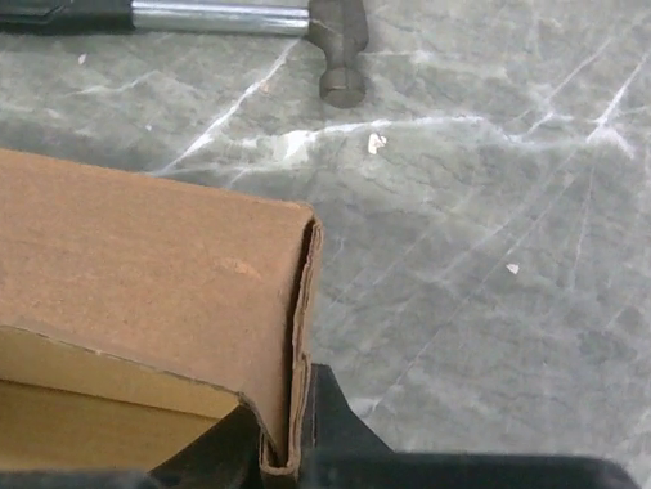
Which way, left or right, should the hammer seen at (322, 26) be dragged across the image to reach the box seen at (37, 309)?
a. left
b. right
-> a. left
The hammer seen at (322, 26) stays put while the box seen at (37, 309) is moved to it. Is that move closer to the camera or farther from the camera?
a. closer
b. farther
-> b. farther
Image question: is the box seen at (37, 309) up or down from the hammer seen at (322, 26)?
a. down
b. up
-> a. down
